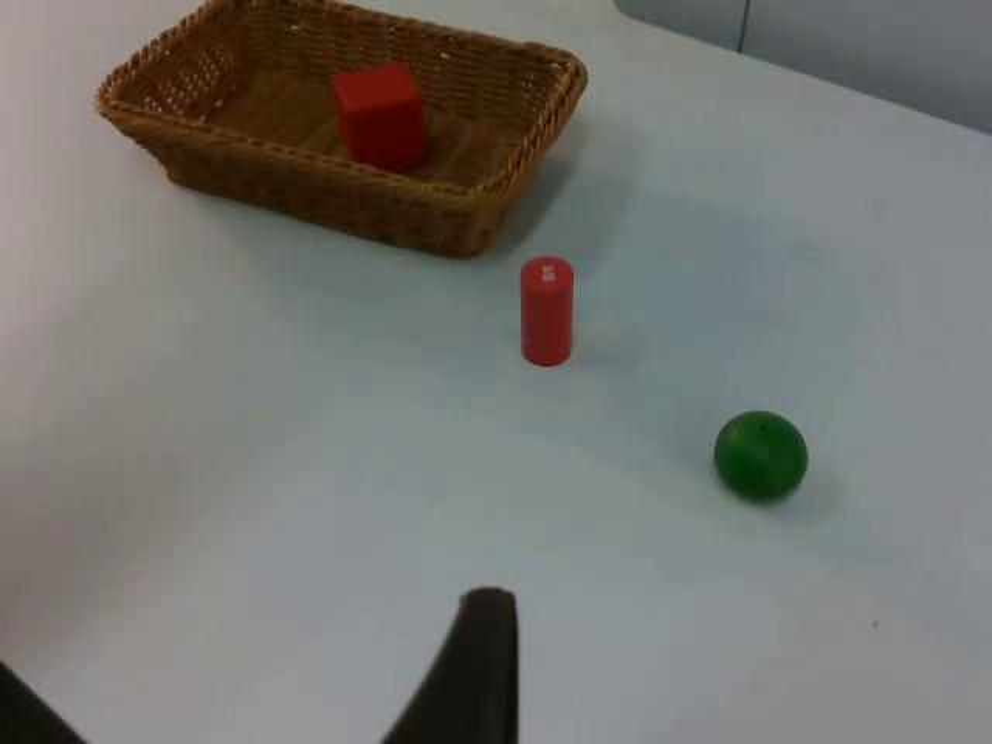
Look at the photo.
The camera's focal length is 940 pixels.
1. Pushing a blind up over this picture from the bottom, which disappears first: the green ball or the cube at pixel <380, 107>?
the green ball
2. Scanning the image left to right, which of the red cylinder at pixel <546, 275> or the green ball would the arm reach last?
the green ball
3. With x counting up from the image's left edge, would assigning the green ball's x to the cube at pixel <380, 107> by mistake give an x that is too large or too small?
too large
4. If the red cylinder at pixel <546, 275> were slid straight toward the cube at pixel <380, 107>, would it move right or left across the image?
left
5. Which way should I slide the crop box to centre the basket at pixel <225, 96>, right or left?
left
